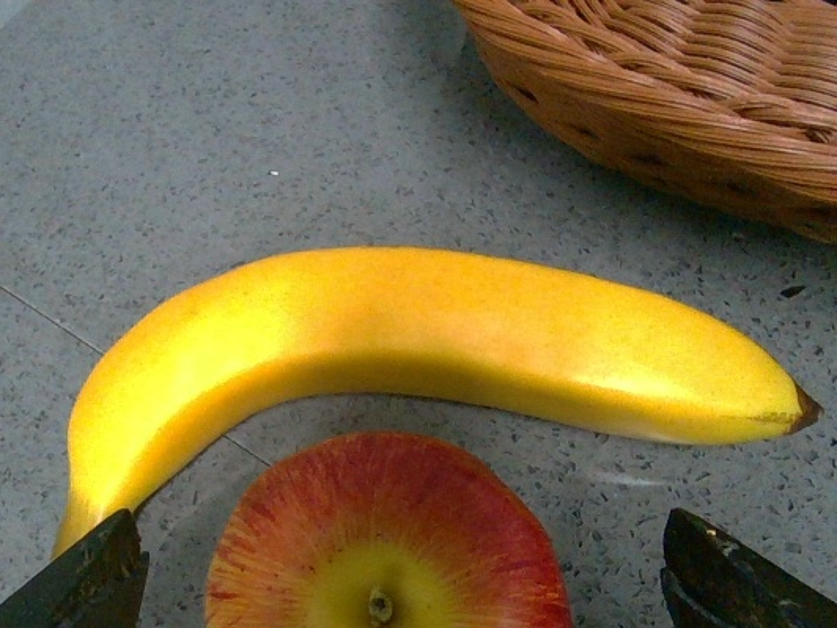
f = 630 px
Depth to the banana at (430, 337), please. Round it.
About 6 inches.
